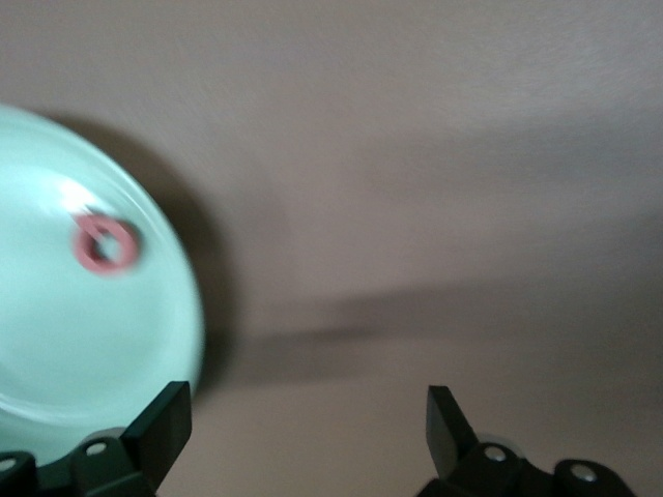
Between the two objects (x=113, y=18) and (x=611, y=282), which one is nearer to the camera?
(x=113, y=18)

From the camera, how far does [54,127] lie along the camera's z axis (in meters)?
0.190

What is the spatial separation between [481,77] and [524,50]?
0.075 ft

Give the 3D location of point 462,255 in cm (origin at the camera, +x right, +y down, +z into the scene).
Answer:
(6.9, 0.1, 21.6)

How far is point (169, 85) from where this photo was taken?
7.83 inches

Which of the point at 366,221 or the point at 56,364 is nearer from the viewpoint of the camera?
the point at 366,221

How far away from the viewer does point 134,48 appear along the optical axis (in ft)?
0.641

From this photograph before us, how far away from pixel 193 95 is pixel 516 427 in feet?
0.859

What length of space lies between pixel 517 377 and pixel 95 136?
26.8cm

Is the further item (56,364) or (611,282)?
(56,364)

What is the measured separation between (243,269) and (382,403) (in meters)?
0.115

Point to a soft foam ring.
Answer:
[105, 245]

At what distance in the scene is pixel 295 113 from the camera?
201 mm

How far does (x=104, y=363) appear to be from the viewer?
0.235 metres

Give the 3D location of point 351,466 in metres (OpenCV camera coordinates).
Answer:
(0.011, 0.136, 0.253)

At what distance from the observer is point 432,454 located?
0.140m

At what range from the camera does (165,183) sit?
212 millimetres

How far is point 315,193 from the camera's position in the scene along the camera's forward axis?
210 mm
